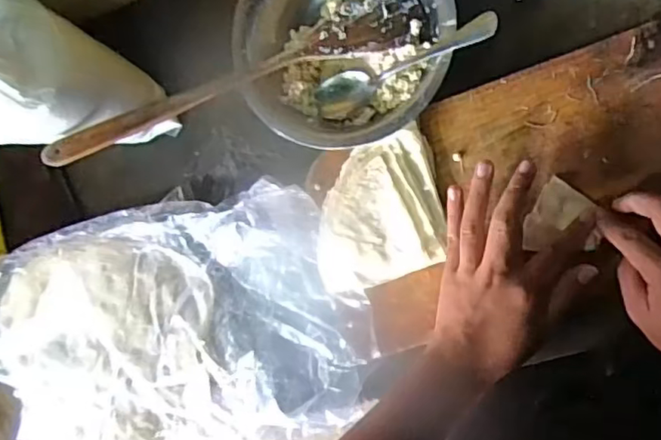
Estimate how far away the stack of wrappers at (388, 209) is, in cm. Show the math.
Endpoints: (414, 123), (330, 292)
Actual size: about 15.8 cm
Apparent size = sqrt((414 - 330)^2 + (292 - 123)^2) = 189 px
Focal length: about 600 px
Distance from the camera = focal length * actual size / apparent size = 600 * 15.8 / 189 = 50.2 cm
